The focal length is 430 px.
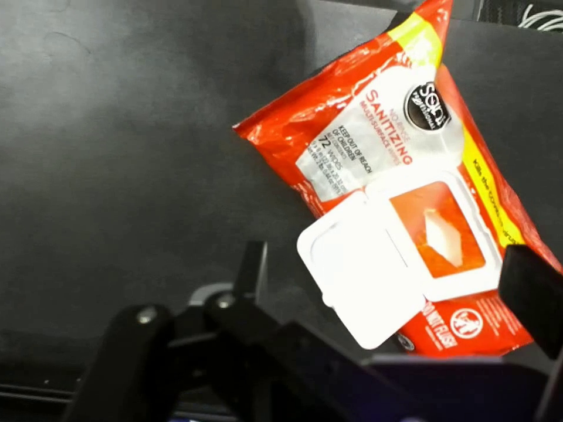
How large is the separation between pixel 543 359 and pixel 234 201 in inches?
13.20

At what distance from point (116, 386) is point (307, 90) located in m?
0.240

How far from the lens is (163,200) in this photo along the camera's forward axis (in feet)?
1.111

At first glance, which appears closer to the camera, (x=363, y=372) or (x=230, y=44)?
(x=363, y=372)

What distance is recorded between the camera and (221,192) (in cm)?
33.8

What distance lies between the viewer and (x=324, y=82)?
0.945 feet

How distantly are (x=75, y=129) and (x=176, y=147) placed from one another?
7.1 cm

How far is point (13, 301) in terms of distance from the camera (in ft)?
1.176

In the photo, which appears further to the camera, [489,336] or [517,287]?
[489,336]

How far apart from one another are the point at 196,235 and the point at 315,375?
27.7 centimetres

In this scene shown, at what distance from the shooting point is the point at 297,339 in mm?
91

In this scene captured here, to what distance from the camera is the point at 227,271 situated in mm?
358

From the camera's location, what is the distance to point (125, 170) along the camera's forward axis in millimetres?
331

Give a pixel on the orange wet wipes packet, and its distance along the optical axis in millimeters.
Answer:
(287, 128), 291 millimeters

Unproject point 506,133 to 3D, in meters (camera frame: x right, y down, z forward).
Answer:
(0.182, -0.062, 0.338)

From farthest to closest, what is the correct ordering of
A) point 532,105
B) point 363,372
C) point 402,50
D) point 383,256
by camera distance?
point 532,105
point 383,256
point 402,50
point 363,372

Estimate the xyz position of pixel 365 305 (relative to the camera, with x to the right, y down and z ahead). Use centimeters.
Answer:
(6.0, 6.7, 30.2)

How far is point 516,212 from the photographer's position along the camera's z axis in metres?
0.329
